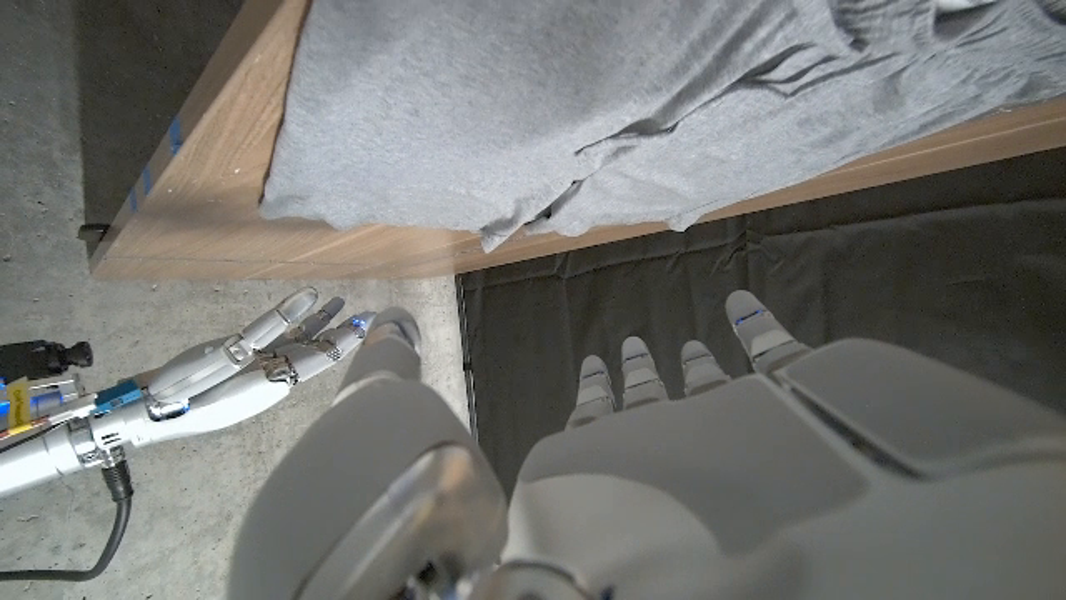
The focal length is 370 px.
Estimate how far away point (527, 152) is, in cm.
29.2
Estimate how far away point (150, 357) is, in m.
0.713
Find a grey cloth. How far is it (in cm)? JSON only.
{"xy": [572, 115], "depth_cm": 23.3}
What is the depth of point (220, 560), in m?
0.763
